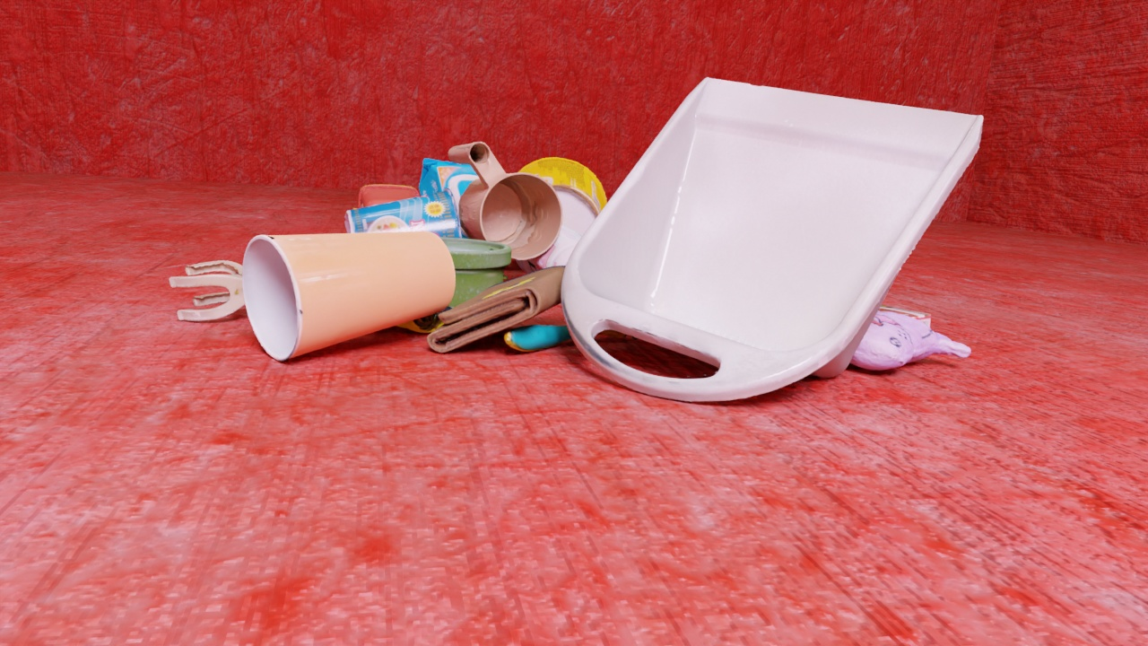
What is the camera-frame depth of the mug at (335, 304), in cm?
54.5
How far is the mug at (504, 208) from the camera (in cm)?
82.7
